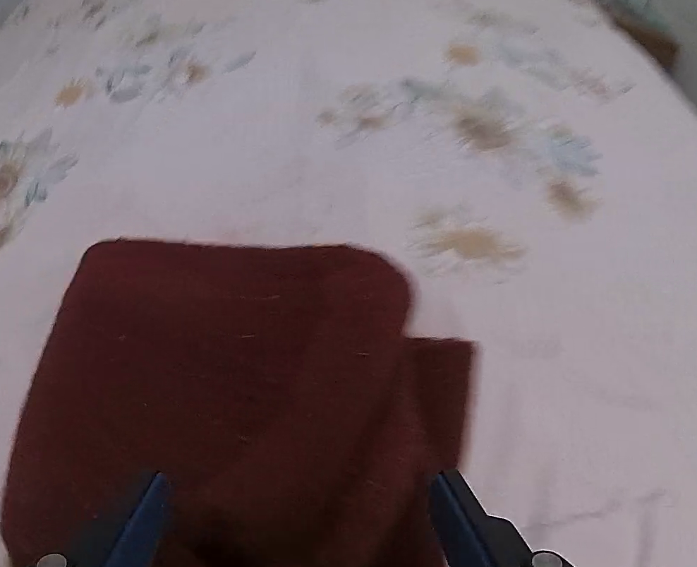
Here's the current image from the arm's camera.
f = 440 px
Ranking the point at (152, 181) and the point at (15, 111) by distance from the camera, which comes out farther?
point at (15, 111)
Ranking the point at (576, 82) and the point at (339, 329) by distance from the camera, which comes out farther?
point at (576, 82)
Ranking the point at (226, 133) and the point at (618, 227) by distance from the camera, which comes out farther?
point at (226, 133)
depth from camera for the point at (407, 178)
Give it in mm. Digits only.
369
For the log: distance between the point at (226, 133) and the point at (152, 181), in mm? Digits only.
91
